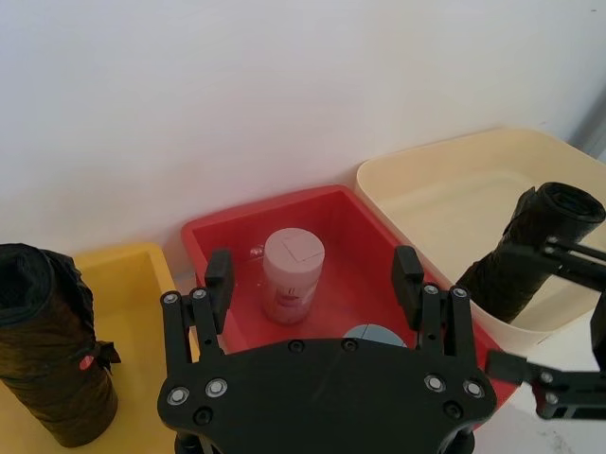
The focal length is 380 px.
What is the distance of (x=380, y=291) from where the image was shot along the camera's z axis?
373mm

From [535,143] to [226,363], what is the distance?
0.596 m

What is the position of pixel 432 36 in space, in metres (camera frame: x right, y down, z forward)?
(0.126, -0.192, 0.364)

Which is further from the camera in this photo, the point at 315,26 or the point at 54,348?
the point at 315,26

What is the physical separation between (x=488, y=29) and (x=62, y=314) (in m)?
0.465

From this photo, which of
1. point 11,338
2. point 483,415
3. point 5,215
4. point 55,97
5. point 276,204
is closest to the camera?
point 483,415

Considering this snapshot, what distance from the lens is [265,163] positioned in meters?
0.350

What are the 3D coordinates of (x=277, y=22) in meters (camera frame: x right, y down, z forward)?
(-0.019, -0.154, 0.274)

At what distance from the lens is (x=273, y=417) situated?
92 millimetres

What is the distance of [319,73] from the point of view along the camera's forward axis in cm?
32.0

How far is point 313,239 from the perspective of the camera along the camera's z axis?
319 millimetres

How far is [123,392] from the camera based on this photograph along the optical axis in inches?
11.19

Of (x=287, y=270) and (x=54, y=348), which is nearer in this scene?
(x=54, y=348)

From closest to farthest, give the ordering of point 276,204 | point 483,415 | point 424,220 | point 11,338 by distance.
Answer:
point 483,415 < point 11,338 < point 276,204 < point 424,220

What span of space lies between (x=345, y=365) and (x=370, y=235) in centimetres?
26.9

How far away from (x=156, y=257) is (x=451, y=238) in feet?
1.128

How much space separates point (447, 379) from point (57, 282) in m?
0.171

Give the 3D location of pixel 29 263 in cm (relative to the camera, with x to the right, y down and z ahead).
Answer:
(-12.8, 1.5, 17.3)

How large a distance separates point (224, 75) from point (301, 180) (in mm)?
141

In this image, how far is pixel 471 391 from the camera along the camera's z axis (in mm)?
98

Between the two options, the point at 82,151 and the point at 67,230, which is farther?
the point at 67,230

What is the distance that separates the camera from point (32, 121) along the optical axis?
0.230 m

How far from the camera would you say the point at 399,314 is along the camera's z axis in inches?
14.20
